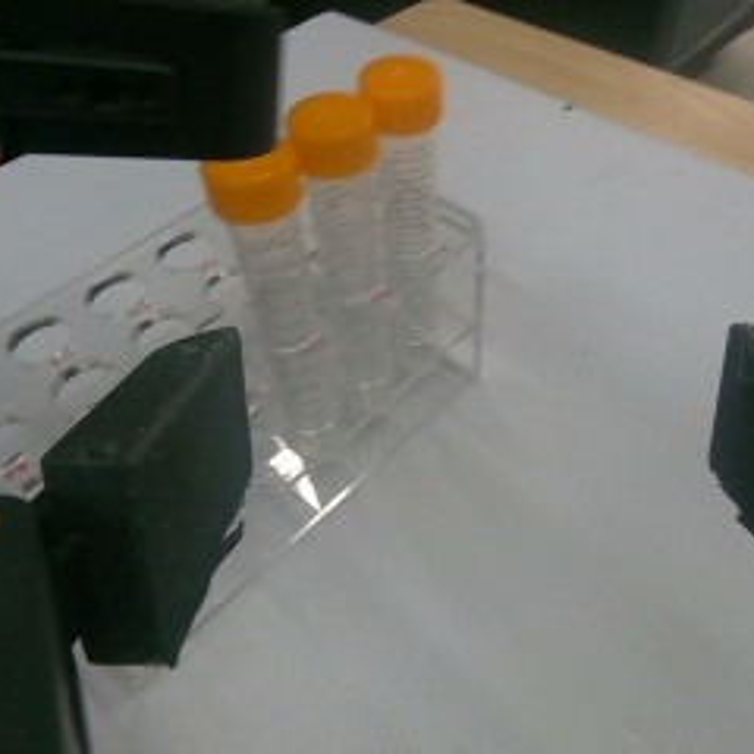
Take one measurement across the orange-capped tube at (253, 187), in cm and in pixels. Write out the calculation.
True span ≈ 1.9 cm
Edge pixels: (211, 198), (299, 176)
Apparent span = √((299 − 211)² + (198 − 176)²) = 91 px
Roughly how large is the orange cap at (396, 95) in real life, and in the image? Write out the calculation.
True span ≈ 1.9 cm
Edge pixels: (362, 95), (441, 95)
Apparent span = 441 − 362 = 79 px
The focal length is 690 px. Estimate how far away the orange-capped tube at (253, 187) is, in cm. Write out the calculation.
Depth = focal length × true span / apparent span = 690 × 1.9 / 91 = 14.4 cm
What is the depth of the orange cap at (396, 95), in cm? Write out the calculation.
Depth = focal length × true span / apparent span = 690 × 1.9 / 79 = 16.6 cm
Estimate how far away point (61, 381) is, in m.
0.177
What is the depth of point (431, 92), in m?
0.163
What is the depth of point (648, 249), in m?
0.302
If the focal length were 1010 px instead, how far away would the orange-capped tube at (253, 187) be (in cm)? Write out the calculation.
Depth = focal length × true span / apparent span = 1010 × 1.9 / 91 = 21.1 cm
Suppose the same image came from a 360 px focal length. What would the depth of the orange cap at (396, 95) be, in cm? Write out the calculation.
Depth = focal length × true span / apparent span = 360 × 1.9 / 79 = 8.7 cm
